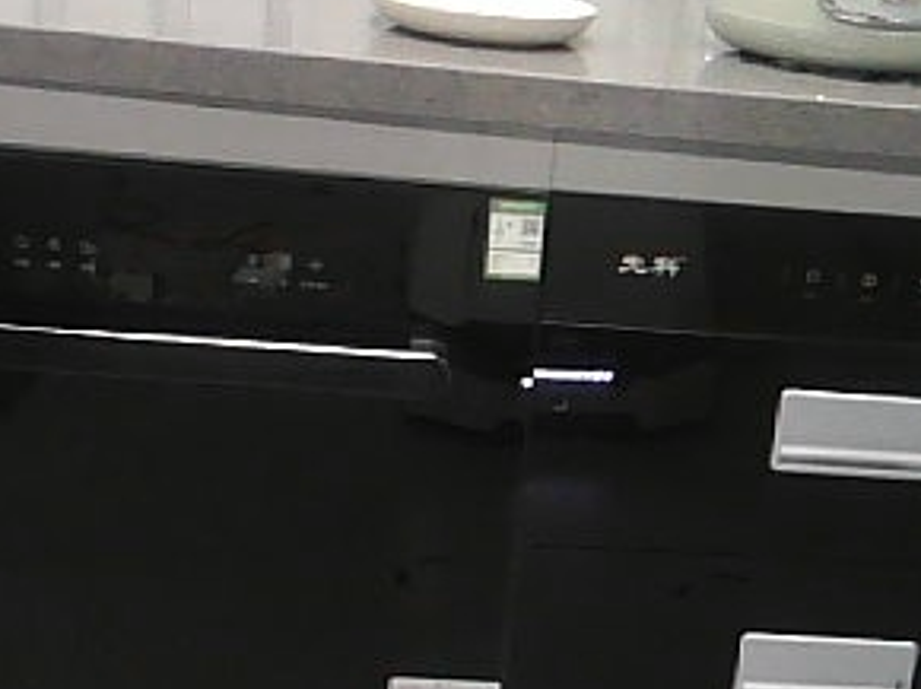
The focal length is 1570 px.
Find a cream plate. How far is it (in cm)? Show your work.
Pixel: (516, 17)
Edges: (378, 7), (591, 17)
Size in the image = √((591 - 378)² + (17 - 7)²) = 213 px
Physical size ≈ 17.4 cm
Distance from the camera = focal length · physical size / size in the image = 1570 · 17.4 / 213 = 128.3 cm
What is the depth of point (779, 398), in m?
1.320
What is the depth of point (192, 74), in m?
1.173
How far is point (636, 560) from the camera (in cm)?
137.0
